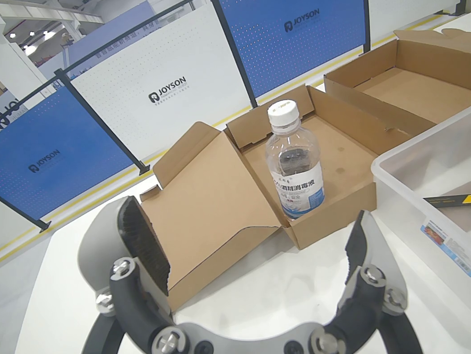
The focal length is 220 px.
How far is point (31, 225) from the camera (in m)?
2.691
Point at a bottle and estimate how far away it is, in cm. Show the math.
Position in the image: (293, 150)
Endpoints: (268, 166), (320, 149)
Apparent size = sqrt((320 - 268)^2 + (166 - 149)^2) = 55 px
True size: about 6.1 cm
Depth = focal length * true size / apparent size = 220 * 6.1 / 55 = 24.4 cm
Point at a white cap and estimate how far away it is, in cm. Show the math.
Position in the image: (283, 113)
Endpoints: (268, 117), (297, 109)
Apparent size = sqrt((297 - 268)^2 + (117 - 109)^2) = 30 px
True size: about 2.9 cm
Depth = focal length * true size / apparent size = 220 * 2.9 / 30 = 21.3 cm
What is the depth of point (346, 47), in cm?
235.0
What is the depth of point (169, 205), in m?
0.450
